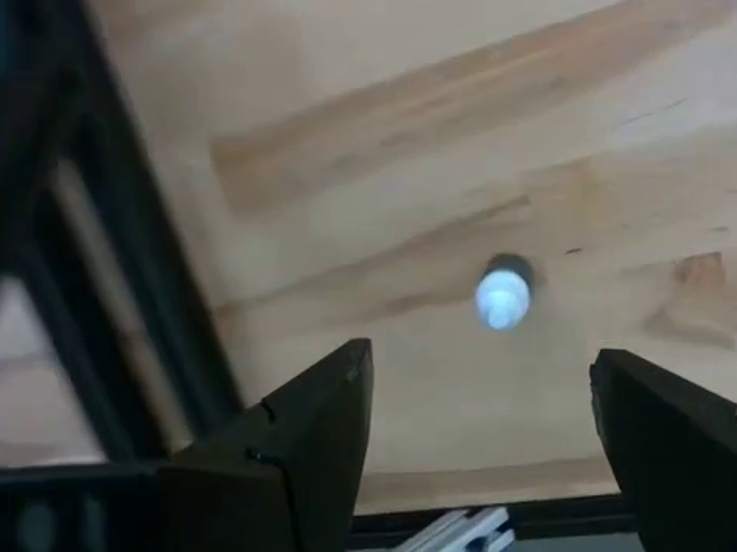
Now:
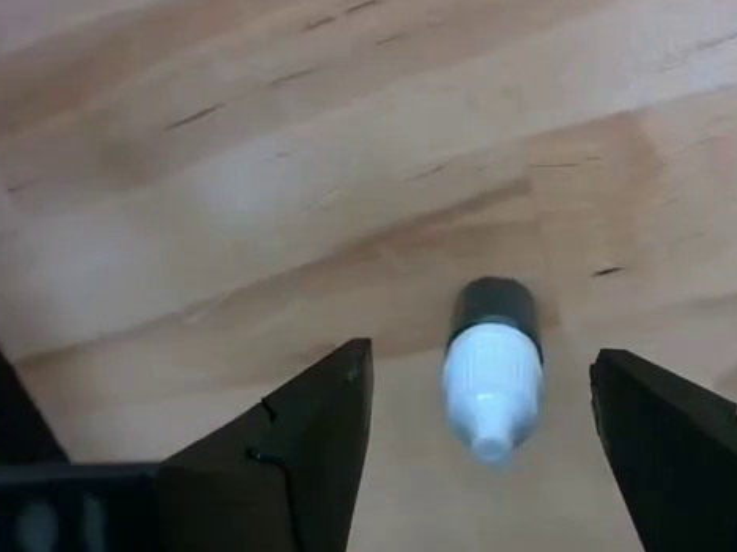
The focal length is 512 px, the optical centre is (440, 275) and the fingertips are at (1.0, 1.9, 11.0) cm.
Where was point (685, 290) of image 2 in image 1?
[620, 262]
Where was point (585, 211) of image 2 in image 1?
[561, 215]
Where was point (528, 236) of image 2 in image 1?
[528, 229]
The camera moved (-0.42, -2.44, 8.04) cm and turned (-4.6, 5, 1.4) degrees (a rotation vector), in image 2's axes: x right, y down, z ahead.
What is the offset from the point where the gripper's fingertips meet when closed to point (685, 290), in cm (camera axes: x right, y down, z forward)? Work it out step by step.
In image 1: (620, 262)
Lens distortion: small
Without the rotation = (620, 262) rotated by (4.6, -5, -1.4) degrees = (571, 218)
Parallax in x = 571 - 685 = -114 px
Pixels from centre = 571 - 440 = 131 px
Depth = (focal length * move right - pixels from centre * move ahead) / parallax = (512 * (-0.42) - 131 * 8.04) / (-114) = (-215.04 - 1053.24) / (-114) = -1268.28 / (-114) = 11.1 cm
Right of the camera = (x - centre x) * depth / focal length = (685 - 440) * 11.1 / 512 = 5.3 cm
Down from the camera = (y - centre y) * depth / focal length = (290 - 275) * 11.1 / 512 = 0.3 cm
Offset = (right, down, depth) - fingertips = (5.3, 0.3, 11.1) - (1.0, 1.9, 11.0) = (4.3, -1.6, 0.1) cm
Is that point where the fingertips would close? maybe
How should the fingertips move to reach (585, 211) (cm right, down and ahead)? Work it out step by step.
In image 1: (561, 215)
Lens distortion: small
Without the rotation = (561, 215) rotated by (4.6, -5, -1.4) degrees = (514, 172)
Parallax in x = 514 - 585 = -71 px
Pixels from centre = 514 - 440 = 74 px
Depth = (focal length * move right - pixels from centre * move ahead) / parallax = (512 * (-0.42) - 74 * 8.04) / (-71) = (-215.04 - 594.96) / (-71) = -810 / (-71) = 11.4 cm
Right of the camera = (x - centre x) * depth / focal length = (585 - 440) * 11.4 / 512 = 3.2 cm
Down from the camera = (y - centre y) * depth / focal length = (211 - 275) * 11.4 / 512 = -1.4 cm
Offset = (right, down, depth) - fingertips = (3.2, -1.4, 11.4) - (1.0, 1.9, 11.0) = (2.2, -3.3, 0.4) cm
Is that point where the fingertips would close? no
